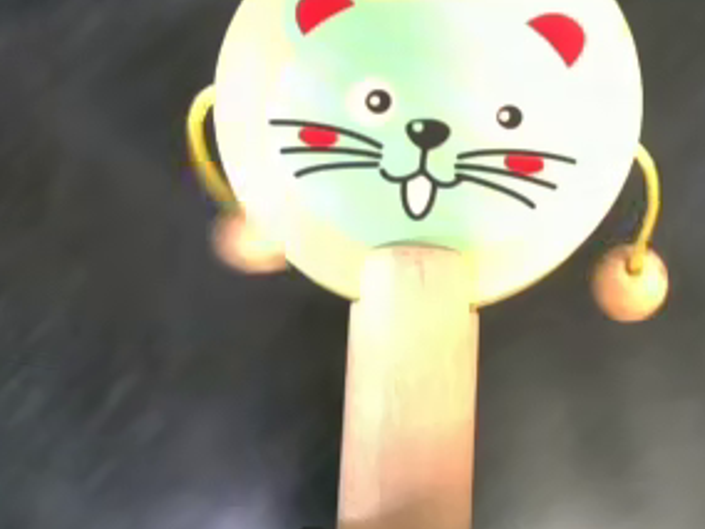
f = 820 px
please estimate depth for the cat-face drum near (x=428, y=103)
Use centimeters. 9.0cm
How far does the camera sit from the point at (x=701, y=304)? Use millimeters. 211mm
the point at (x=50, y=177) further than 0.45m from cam no
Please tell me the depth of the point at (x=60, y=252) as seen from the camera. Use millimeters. 217mm
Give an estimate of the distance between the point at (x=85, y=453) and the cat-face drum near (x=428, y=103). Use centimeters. 15.5cm
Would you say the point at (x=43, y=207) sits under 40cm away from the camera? yes
